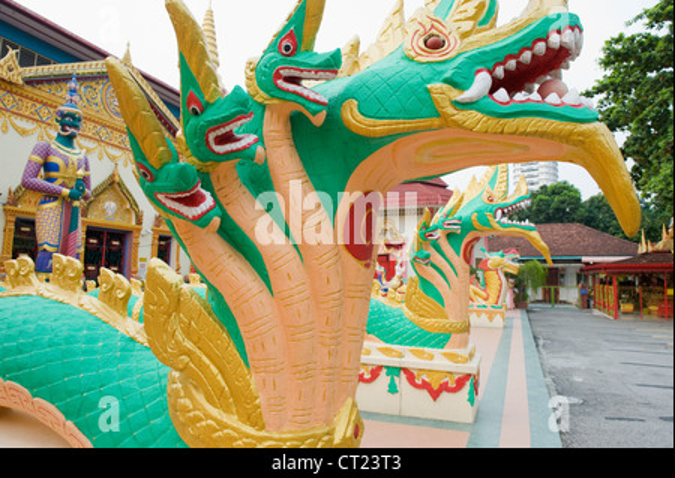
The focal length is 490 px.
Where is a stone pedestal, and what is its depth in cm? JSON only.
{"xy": [419, 382], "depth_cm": 450.0}
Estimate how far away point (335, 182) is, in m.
2.055
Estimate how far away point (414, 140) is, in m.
1.982
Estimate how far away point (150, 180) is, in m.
1.838
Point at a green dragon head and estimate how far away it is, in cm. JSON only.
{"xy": [161, 159], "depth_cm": 180.9}
